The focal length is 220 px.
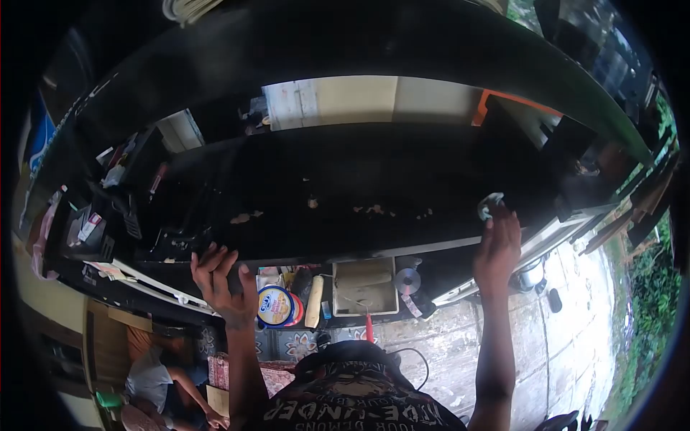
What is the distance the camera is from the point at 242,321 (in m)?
0.287

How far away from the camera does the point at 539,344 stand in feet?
3.910

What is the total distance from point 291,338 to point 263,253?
759 mm

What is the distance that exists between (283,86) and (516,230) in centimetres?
58.6

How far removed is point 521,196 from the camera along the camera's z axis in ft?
1.307

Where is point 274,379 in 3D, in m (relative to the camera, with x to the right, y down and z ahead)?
(-0.379, 0.794, 0.836)

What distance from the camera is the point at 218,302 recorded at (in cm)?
26.0

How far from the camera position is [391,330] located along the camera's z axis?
137.1cm

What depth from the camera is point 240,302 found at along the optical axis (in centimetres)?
28.4

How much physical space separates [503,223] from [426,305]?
0.752 meters

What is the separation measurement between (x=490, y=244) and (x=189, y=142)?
79.1 cm

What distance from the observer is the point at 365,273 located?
995mm

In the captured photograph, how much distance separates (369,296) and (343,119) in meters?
0.735

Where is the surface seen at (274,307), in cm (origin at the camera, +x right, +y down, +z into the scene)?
(-25.7, 29.8, 67.6)

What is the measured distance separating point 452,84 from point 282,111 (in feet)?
1.539

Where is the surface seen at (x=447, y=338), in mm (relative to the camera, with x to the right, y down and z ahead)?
(704, 866, 1323)

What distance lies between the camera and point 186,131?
0.488 metres

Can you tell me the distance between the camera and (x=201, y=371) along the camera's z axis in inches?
31.93
